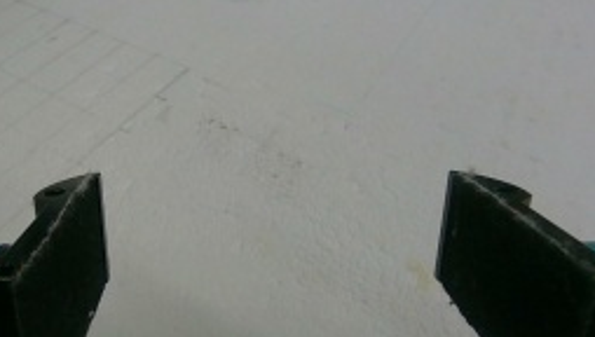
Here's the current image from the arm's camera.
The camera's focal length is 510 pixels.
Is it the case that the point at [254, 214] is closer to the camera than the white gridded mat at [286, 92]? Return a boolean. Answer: True
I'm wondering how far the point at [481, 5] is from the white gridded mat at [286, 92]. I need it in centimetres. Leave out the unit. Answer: 13.0
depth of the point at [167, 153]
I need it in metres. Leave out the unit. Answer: 0.191
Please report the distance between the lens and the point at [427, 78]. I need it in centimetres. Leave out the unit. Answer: 23.8
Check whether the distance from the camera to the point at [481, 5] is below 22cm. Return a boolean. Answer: False
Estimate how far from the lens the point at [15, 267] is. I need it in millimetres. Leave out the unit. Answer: 61
